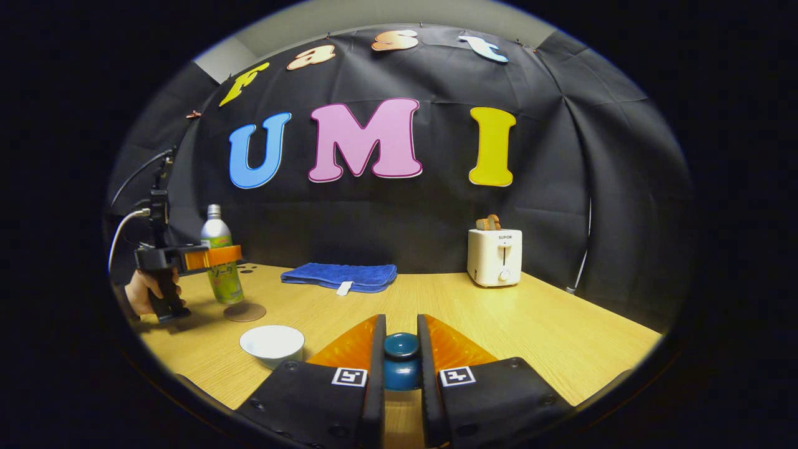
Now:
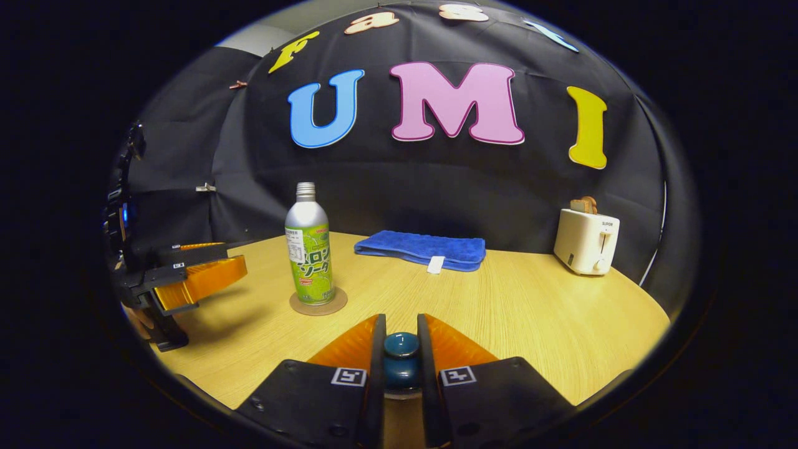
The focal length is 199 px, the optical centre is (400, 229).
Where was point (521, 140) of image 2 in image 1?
[419, 171]
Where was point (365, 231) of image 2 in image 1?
[293, 264]
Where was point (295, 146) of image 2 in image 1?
[233, 186]
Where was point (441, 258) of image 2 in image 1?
[350, 283]
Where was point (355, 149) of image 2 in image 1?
[279, 190]
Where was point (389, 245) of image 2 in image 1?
[309, 274]
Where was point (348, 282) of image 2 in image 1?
[270, 305]
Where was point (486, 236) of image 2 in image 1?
[398, 262]
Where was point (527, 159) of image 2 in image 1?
[428, 188]
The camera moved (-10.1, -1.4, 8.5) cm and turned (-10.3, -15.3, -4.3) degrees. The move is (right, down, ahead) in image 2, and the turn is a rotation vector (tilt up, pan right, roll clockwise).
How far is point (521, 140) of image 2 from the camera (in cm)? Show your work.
Match in image 1: (419, 171)
Lens distortion: too large to triangulate
Depth ≈ 42.1 cm
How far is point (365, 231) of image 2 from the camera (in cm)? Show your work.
Match in image 1: (293, 264)
Lens distortion: too large to triangulate
Depth ≈ 71.7 cm
